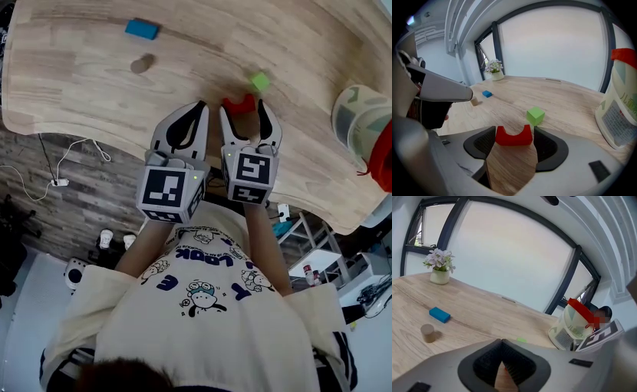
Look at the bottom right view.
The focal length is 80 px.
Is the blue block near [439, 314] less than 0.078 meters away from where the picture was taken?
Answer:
no
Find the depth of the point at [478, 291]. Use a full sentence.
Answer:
Looking through the camera, the point at [478, 291] is about 0.470 meters away.
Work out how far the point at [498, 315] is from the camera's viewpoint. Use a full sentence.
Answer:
The estimated depth of the point at [498, 315] from the camera is 0.324 meters.
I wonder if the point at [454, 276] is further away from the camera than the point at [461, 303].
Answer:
yes
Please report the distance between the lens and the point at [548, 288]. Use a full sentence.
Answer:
The point at [548, 288] lies at roughly 1.061 meters from the camera.
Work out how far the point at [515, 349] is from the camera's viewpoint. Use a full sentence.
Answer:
In camera coordinates, the point at [515, 349] has a depth of 0.074 meters.
